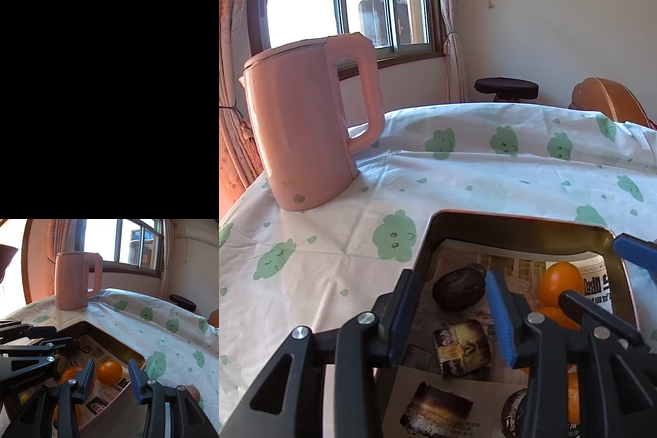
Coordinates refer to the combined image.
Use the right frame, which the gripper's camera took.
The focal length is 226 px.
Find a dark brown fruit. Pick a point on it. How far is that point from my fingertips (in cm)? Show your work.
Where the fingertips would meet: at (450, 277), depth: about 13.1 cm
Dark brown fruit: at (459, 290), depth: about 14.4 cm
Forward = object depth - fingertip depth = 14.4 - 13.1 = 1.3 cm
Right of the fingertips: about 0.6 cm
Down from the fingertips: about 1.3 cm
Total distance = sqrt(forward^2 + right^2 + down^2) = sqrt(1.3^2 + 0.6^2 + 1.3^2) = 1.9 cm
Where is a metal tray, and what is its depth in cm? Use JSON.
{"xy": [515, 228], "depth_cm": 17.1}
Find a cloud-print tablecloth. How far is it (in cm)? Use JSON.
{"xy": [493, 172], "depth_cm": 28.4}
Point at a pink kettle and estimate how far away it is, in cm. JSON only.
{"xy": [309, 121], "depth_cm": 20.9}
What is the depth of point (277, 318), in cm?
14.5
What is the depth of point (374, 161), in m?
0.324
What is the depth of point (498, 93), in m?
1.735
